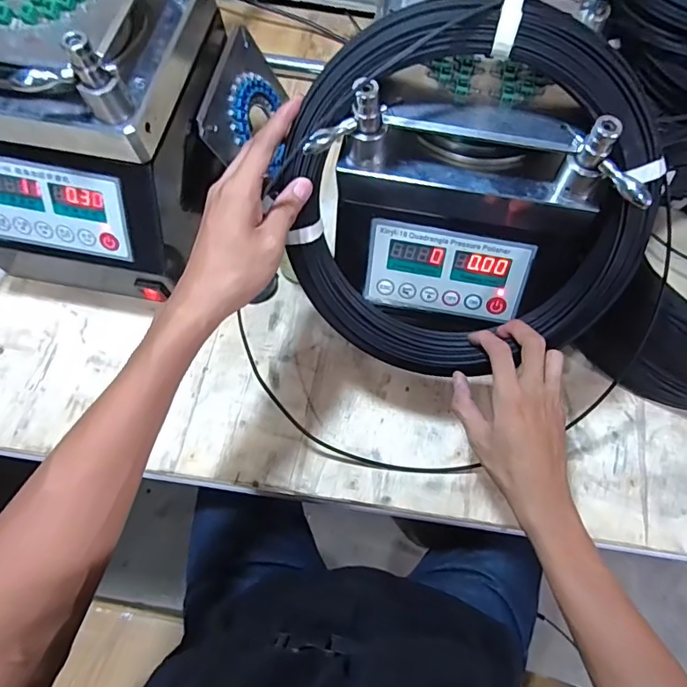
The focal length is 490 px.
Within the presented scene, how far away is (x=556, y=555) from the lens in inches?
14.60

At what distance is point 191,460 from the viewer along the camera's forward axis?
564 mm

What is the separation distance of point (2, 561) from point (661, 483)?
1.967ft

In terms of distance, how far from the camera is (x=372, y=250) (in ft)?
1.53

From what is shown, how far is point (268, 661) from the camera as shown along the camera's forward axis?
0.33m

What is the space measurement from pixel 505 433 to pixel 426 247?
0.603 ft

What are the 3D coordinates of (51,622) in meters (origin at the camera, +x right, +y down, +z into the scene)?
(-0.176, 0.170, 0.322)

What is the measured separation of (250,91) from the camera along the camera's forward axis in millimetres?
596

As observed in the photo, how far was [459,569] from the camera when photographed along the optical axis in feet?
1.91

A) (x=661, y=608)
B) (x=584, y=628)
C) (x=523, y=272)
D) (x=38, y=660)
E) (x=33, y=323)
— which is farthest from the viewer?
(x=661, y=608)

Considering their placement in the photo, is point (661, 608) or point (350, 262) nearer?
point (350, 262)

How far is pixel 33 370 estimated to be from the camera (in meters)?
0.61

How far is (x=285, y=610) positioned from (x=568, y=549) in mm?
260

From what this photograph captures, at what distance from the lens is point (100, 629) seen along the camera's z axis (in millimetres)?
630

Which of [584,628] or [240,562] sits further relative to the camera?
[240,562]

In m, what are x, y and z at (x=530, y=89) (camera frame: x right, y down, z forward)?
(0.150, -0.202, 0.375)

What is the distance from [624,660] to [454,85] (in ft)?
1.47

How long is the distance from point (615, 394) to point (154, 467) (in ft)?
1.75

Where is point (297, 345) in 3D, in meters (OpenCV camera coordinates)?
(-0.053, 0.002, 0.607)

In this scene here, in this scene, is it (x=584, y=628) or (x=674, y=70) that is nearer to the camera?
(x=584, y=628)

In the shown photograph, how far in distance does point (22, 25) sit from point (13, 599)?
16.66 inches

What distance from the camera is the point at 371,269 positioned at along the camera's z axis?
0.48 metres

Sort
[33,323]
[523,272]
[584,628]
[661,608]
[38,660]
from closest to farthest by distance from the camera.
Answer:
[38,660]
[584,628]
[523,272]
[33,323]
[661,608]
